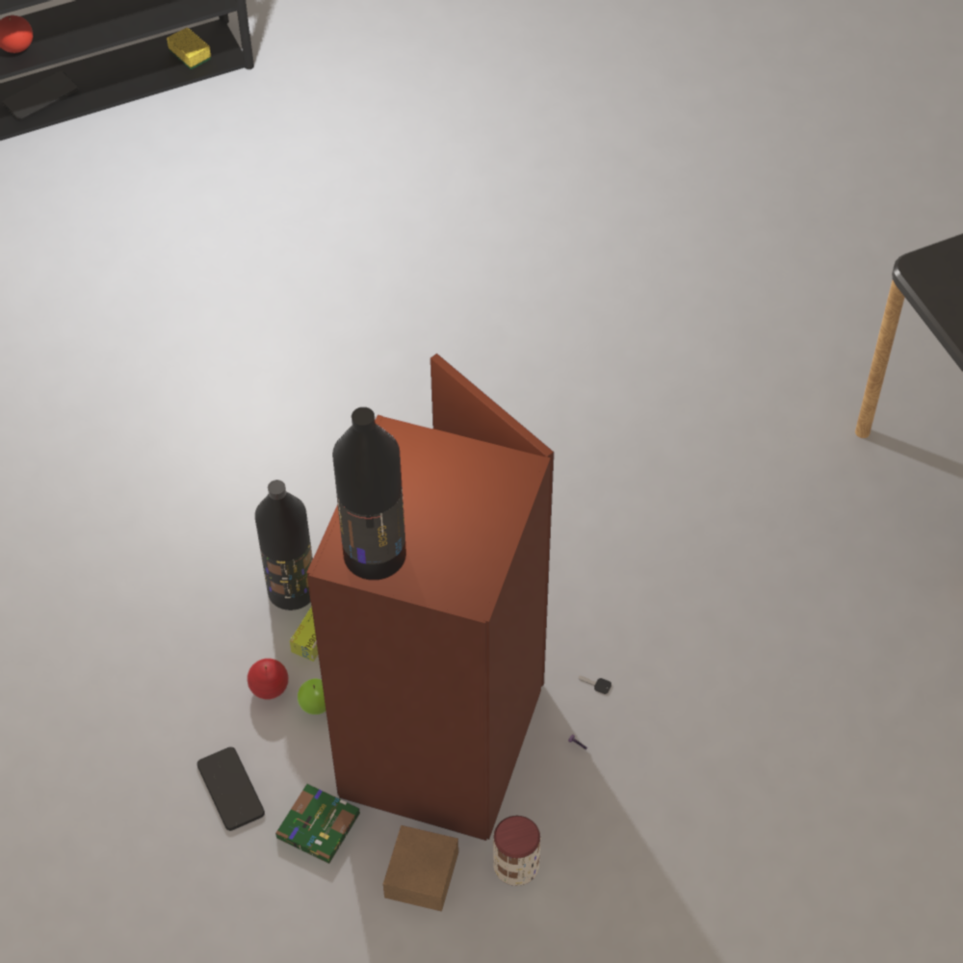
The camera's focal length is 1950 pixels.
Operator: Tell me whether point (421, 519) is closer to the camera than the bottle at (284, 547).
Options: Yes | No
Robot: Yes
Operator: How much distance separates the camera from the key at (598, 685)?
Options: 11.0 feet | 22.5 feet | 46.0 feet
Robot: 11.0 feet
Operator: How much is the distance from the key at (598, 685) to the bottle at (284, 547)?
Options: 0.4 feet | 0.6 feet | 1.1 feet | 1.9 feet
Robot: 1.9 feet
Operator: In this picture, how far from the camera is the box at (421, 868)?
Options: 1.1 feet | 2.3 feet | 4.8 feet | 10.2 feet
Robot: 10.2 feet
Operator: So how far away from us is point (199, 800) in this picture?
Options: 3.5 feet | 6.1 feet | 10.6 feet | 18.4 feet
Robot: 10.6 feet
Operator: Say the depth of point (237, 947).
Options: 21.1 feet | 91.3 feet | 43.8 feet | 10.1 feet
Robot: 10.1 feet
Operator: So how far away from us is point (91, 717) in this picture?
Options: 10.9 feet | 20.2 feet
Robot: 10.9 feet
Operator: Give the 3D distance separating point (499, 792) and the box at (421, 868).
Options: 0.1 feet | 1.2 feet | 0.6 feet | 0.3 feet
Robot: 0.6 feet
